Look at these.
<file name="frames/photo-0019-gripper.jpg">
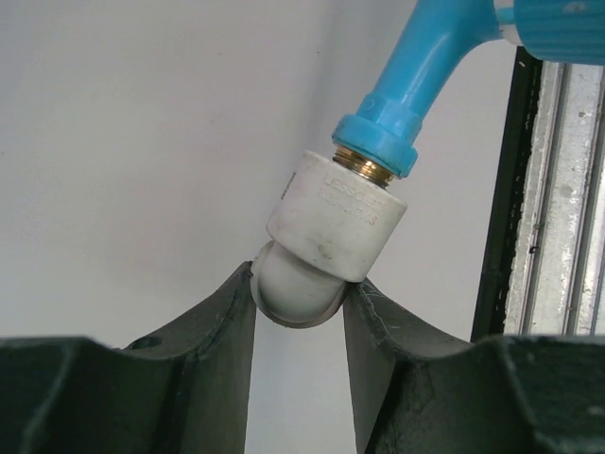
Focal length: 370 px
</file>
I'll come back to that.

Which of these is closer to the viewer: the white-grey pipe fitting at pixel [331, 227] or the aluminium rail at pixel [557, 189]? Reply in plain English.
It's the white-grey pipe fitting.

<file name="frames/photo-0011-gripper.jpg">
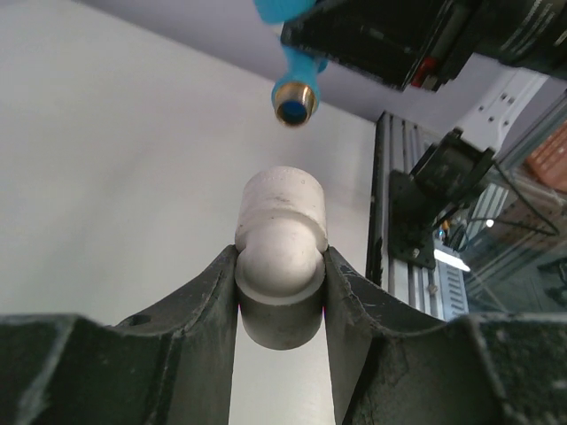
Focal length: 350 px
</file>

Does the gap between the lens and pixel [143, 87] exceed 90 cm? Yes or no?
No

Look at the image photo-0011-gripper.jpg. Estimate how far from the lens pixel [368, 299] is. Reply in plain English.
Roughly 8.8 cm from the viewpoint.

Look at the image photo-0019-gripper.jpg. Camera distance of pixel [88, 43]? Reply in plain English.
I'd estimate 46.7 cm.

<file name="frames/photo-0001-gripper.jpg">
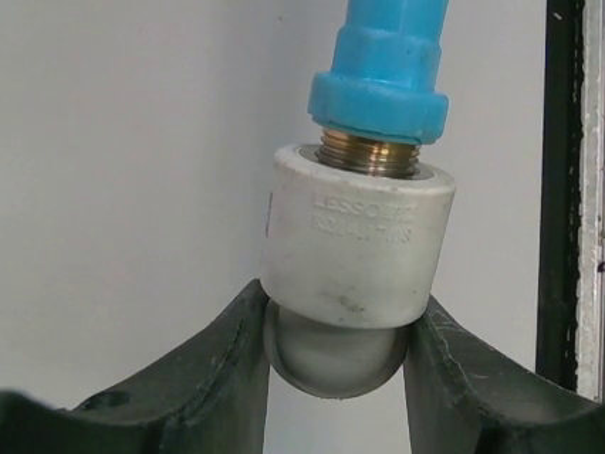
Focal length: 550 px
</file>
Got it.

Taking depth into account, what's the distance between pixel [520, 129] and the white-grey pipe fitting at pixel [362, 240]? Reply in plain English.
Estimated: 26.3 cm.

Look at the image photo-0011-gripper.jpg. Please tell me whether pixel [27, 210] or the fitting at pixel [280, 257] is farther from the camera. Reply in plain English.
Pixel [27, 210] sits farther back.

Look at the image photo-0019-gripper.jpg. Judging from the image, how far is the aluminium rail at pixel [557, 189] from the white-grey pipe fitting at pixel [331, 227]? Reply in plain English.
roughly 27.0 cm

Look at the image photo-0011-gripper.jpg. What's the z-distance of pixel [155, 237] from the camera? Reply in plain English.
38.9 cm, roughly.

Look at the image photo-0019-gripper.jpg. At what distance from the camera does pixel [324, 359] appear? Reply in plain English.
It's roughly 34.3 cm from the lens.

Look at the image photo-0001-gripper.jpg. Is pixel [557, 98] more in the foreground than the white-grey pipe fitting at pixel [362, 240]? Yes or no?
No

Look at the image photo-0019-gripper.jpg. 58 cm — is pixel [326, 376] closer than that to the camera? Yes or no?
Yes

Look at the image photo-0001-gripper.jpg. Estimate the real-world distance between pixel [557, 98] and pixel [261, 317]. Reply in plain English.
The distance is about 27.8 cm.

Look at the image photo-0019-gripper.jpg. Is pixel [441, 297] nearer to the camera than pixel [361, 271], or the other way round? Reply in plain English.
Pixel [361, 271] is the nearer one.

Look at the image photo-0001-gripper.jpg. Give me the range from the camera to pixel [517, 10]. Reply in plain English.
It's roughly 33.2 cm from the lens.

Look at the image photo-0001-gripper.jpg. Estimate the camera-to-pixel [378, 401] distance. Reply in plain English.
Approximately 34.1 cm.

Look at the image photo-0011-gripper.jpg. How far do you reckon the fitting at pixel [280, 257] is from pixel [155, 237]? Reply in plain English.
It comes to 31.0 cm.

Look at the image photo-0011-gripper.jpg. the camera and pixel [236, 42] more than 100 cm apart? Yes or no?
No

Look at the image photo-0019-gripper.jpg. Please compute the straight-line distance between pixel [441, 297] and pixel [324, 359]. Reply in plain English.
Just about 12.0 cm.

